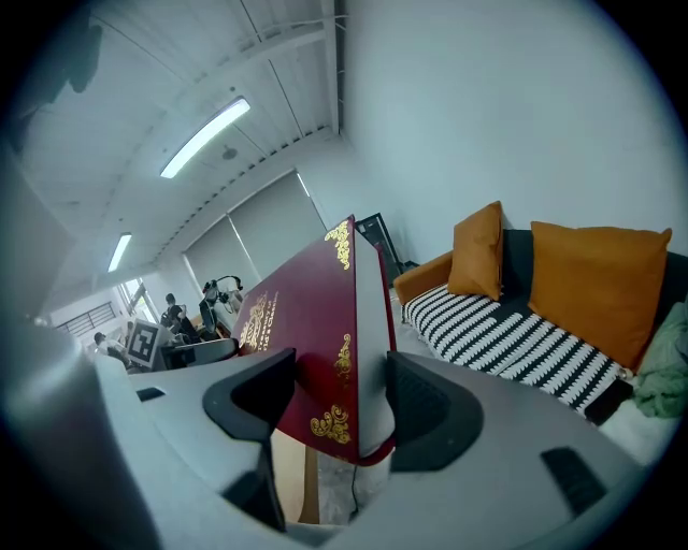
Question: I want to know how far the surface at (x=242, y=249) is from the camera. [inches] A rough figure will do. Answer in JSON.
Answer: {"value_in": 118}

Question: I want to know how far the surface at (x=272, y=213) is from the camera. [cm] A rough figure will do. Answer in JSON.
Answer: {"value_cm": 283}

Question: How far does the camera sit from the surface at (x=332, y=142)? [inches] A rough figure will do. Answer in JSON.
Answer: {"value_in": 94}

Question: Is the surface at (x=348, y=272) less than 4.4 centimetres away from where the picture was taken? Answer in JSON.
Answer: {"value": false}

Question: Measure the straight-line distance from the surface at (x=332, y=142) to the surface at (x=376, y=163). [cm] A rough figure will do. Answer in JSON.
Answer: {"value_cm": 113}

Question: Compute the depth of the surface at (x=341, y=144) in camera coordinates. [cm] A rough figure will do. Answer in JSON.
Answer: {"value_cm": 238}

